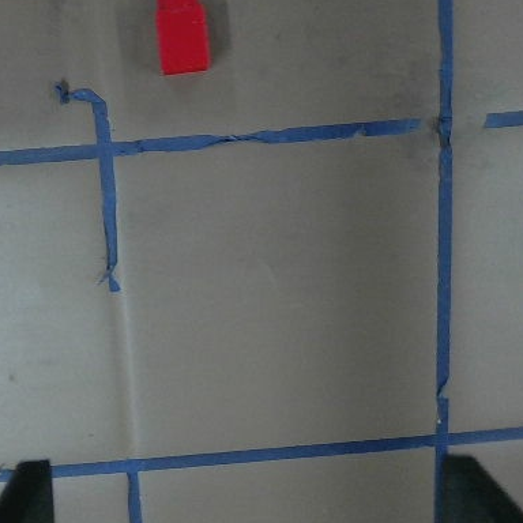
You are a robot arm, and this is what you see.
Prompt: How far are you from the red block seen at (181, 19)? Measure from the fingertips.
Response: approximately 30.9 cm

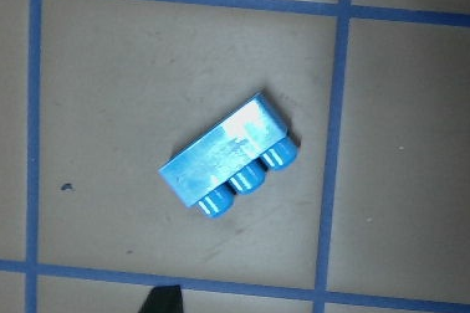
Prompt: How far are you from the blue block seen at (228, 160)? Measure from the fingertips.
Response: approximately 28.5 cm

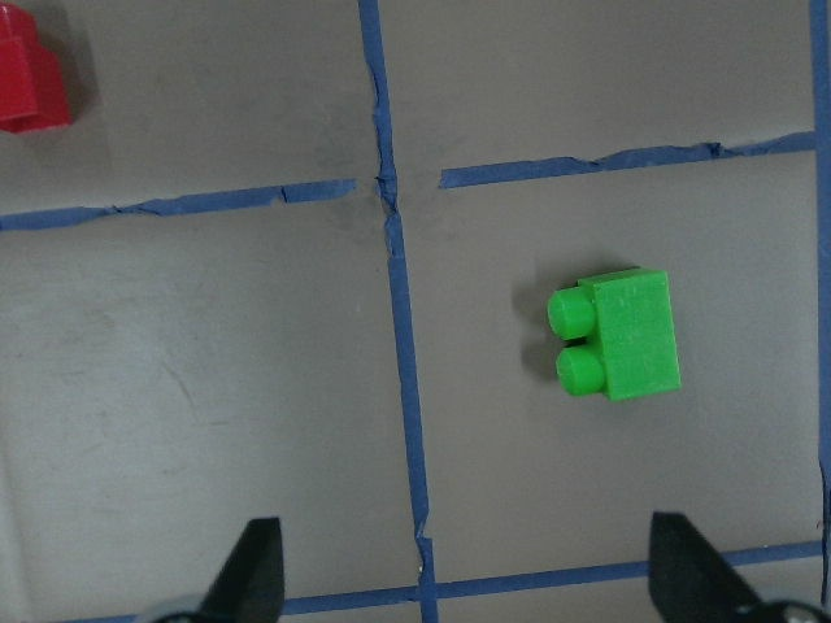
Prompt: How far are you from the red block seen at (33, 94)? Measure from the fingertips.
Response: approximately 28.7 cm

